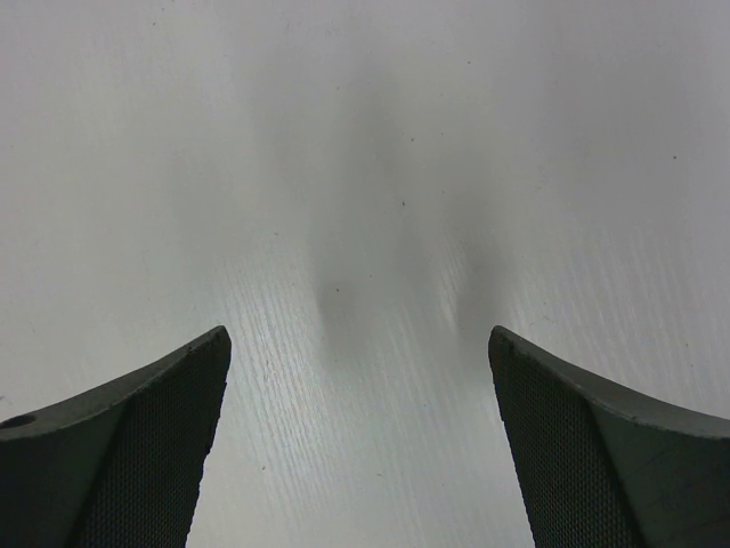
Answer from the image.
1. What's the camera depth reading for pixel (307, 144)? A rough figure will do.
0.20 meters
2. What's the camera depth reading for pixel (180, 51)? A rough figure will do.
0.21 meters
3. What's the camera depth reading for pixel (541, 419)? A rough figure will do.
0.10 meters
4. What's the camera depth reading for pixel (447, 29)? A rough figure will do.
0.19 meters
5. What's the camera depth reading for pixel (129, 312)? A rough figure will do.
0.21 meters
